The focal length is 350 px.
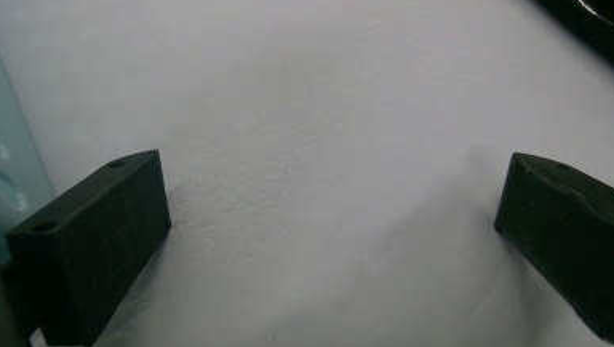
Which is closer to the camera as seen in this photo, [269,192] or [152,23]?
[269,192]

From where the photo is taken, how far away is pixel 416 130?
0.110 meters

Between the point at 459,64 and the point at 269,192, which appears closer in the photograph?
the point at 269,192

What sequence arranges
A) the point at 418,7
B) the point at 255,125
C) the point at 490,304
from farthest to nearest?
1. the point at 418,7
2. the point at 255,125
3. the point at 490,304

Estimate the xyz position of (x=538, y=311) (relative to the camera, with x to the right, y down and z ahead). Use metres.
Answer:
(0.060, 0.036, 0.089)

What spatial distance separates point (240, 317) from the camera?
3.45 inches

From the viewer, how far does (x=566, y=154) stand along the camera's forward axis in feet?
0.355

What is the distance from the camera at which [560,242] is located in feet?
0.224

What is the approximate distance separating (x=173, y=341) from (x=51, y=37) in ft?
0.372

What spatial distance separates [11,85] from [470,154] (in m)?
0.151

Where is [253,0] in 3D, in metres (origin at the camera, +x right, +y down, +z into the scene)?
(-0.020, -0.066, 0.132)

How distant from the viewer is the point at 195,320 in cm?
8.7

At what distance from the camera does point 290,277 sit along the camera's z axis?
0.092 m

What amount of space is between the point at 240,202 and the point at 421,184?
5.3 cm

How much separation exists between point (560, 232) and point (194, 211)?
0.088 metres

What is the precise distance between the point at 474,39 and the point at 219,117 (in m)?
0.097

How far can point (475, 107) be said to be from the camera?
115 millimetres

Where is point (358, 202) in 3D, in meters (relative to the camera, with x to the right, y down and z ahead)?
(0.015, 0.008, 0.100)

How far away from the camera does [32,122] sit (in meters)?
0.110

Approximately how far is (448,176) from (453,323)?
0.041 metres

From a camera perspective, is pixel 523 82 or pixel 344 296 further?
pixel 523 82

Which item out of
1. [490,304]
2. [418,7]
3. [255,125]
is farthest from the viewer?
[418,7]

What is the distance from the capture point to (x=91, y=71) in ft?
0.387
